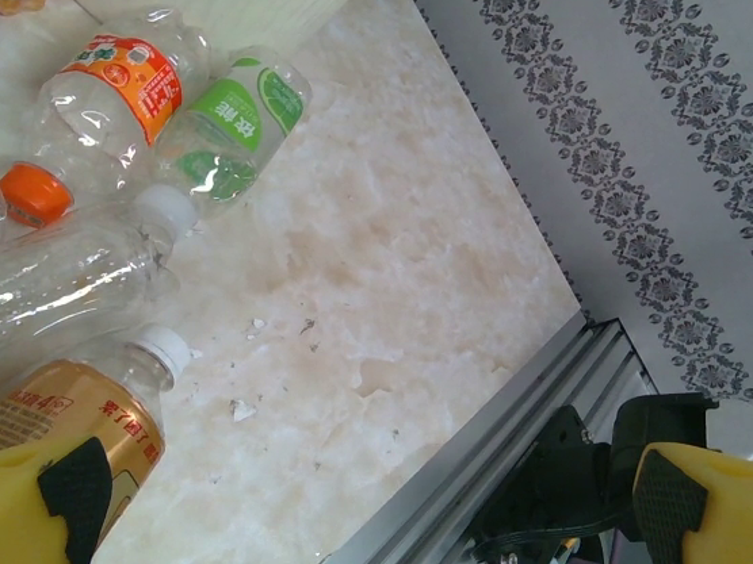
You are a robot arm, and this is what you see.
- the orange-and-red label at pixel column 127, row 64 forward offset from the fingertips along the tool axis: 23.2 centimetres
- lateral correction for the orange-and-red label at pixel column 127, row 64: Left
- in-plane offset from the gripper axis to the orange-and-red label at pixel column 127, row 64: Left by 13.1 centimetres, up by 4.7 centimetres
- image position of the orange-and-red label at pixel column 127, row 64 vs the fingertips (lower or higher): Higher
